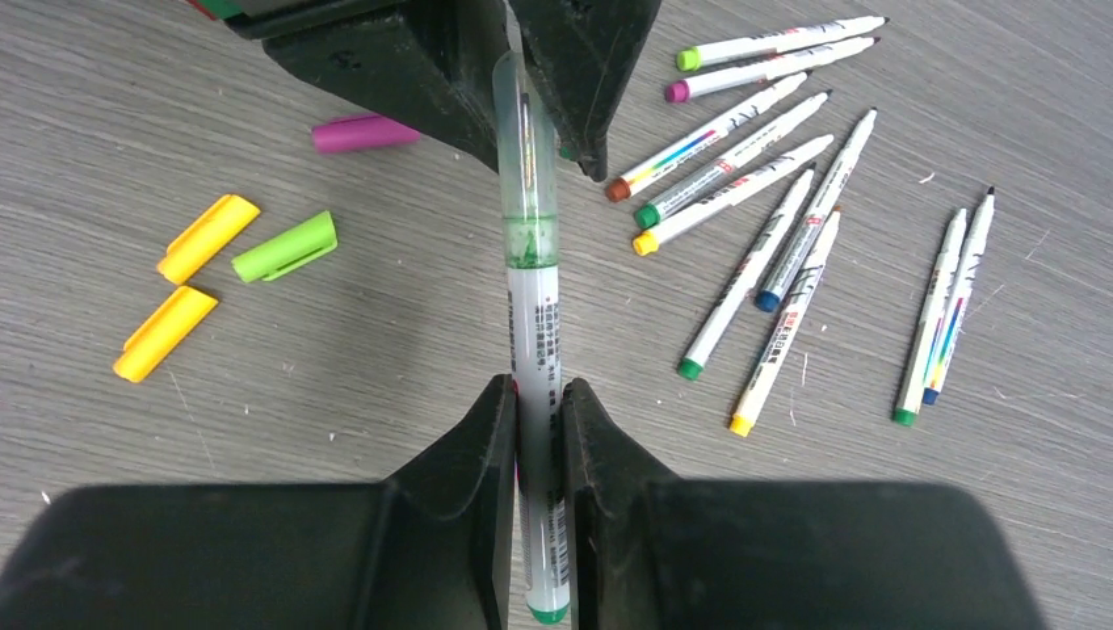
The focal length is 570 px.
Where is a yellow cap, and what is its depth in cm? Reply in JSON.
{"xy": [187, 305], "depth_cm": 21.2}
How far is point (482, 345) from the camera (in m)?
0.253
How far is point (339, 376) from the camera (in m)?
0.237
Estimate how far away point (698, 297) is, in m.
0.282
